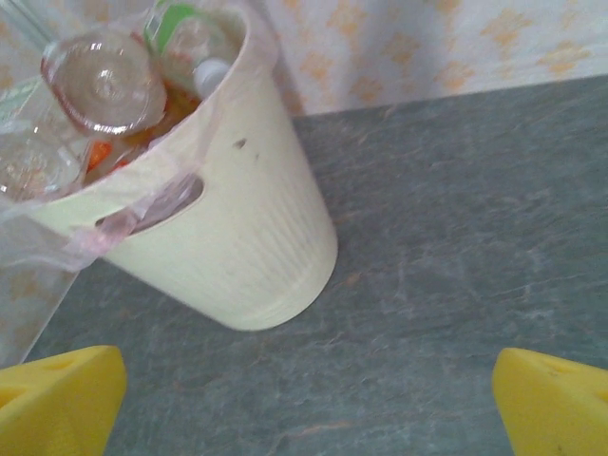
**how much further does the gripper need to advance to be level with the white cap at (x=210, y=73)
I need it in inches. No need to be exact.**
Close to 9 in.

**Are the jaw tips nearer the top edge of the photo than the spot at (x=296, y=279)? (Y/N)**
N.

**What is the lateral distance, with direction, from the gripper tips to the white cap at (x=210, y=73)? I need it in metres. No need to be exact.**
For the white cap at (x=210, y=73): 0.07 m to the left.

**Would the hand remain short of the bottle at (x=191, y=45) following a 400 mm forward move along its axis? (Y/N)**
N

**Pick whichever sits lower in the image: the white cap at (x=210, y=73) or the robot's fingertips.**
In the image, the robot's fingertips appear lower than the white cap at (x=210, y=73).

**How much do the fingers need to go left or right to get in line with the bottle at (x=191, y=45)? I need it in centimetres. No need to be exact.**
9 cm to the left or so.

